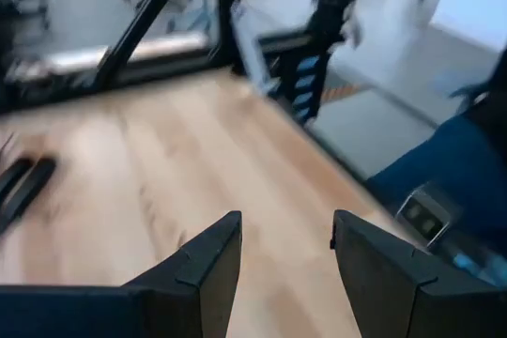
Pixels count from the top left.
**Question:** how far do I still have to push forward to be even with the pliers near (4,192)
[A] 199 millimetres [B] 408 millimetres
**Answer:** [A]

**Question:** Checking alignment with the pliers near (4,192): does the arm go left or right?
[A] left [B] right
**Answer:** [A]

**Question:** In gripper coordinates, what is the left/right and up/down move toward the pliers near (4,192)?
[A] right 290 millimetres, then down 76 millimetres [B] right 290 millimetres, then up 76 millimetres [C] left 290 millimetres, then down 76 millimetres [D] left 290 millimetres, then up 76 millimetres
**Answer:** [C]

